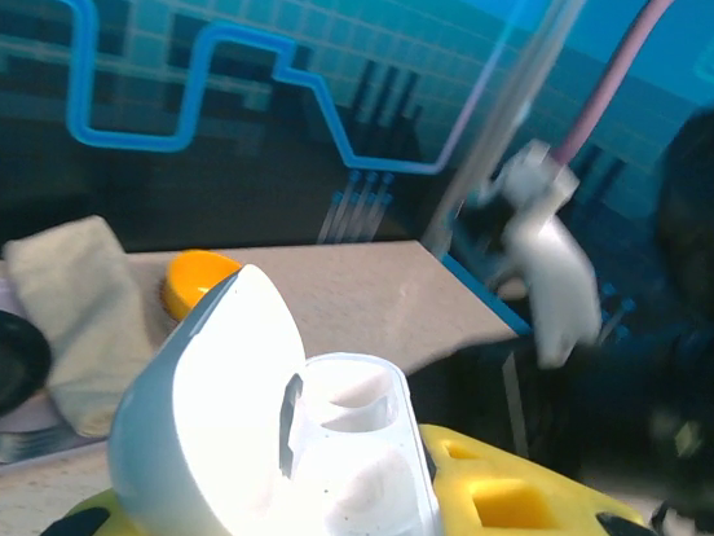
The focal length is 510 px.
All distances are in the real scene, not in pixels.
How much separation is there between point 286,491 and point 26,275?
1.761 ft

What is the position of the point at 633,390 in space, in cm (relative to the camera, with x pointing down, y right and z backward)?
(3.9, 8.8, -16.1)

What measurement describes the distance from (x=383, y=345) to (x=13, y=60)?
1.662 ft

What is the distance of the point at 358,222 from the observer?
864mm

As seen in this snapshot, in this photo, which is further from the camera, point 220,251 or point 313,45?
point 220,251

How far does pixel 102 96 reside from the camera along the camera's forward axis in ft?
1.66

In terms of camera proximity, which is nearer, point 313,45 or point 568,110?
point 313,45

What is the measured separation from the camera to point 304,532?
6.1 centimetres

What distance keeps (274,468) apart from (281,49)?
0.60 metres

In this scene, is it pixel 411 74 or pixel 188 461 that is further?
pixel 411 74

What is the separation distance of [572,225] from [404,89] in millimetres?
350

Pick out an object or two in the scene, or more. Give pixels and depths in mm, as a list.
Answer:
- white charging case (349, 479): 67 mm

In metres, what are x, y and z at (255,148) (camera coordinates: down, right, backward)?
(-0.155, -0.132, -0.651)

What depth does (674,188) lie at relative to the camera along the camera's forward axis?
11.7 centimetres

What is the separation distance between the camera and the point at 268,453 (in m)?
0.07

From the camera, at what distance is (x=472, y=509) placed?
0.207 feet

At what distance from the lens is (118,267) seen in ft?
1.67

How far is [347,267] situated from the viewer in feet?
2.64
